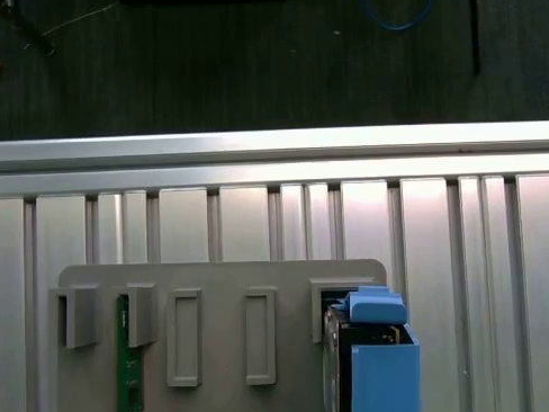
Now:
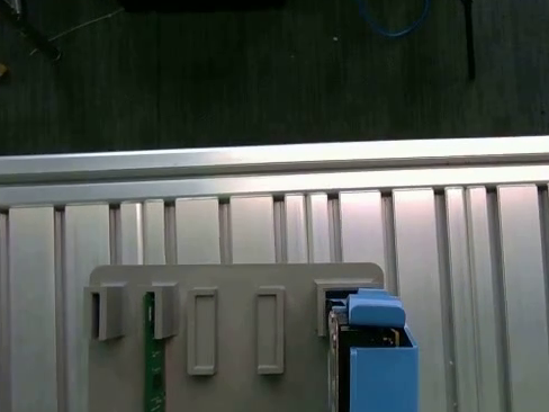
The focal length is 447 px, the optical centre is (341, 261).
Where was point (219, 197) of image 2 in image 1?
[208, 188]
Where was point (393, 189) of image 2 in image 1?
[401, 179]
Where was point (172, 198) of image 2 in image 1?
[155, 189]
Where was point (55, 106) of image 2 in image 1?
[49, 102]
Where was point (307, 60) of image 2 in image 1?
[308, 54]
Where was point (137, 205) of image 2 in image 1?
[116, 197]
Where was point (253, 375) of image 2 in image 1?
[241, 386]
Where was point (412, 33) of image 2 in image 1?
[415, 26]
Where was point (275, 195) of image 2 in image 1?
[269, 185]
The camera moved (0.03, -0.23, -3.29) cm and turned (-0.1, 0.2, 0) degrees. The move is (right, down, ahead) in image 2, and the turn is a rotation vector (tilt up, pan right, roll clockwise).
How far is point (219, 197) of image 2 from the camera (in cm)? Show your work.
In image 1: (208, 188)
Lens distortion: small
Without the rotation = (208, 188) rotated by (0.1, -0.2, 0) degrees = (206, 187)
Parallax in x = 206 - 219 = -13 px
Pixels from centre = 206 - 341 = -135 px
Depth = (focal length · move right - pixels from centre · move ahead) / parallax = (447 · 0.03 - (-135) · (-3.29)) / (-13) = (13.41 - 444.15) / (-13) = -430.74 / (-13) = 33.1 cm
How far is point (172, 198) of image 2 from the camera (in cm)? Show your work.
In image 1: (155, 189)
Lens distortion: small
Without the rotation = (155, 189) rotated by (0.1, -0.2, 0) degrees = (153, 188)
Parallax in x = 153 - 172 = -19 px
Pixels from centre = 153 - 341 = -188 px
Depth = (focal length · move right - pixels from centre · move ahead) / parallax = (447 · 0.03 - (-188) · (-3.29)) / (-19) = (13.41 - 618.52) / (-19) = -605.11 / (-19) = 31.8 cm
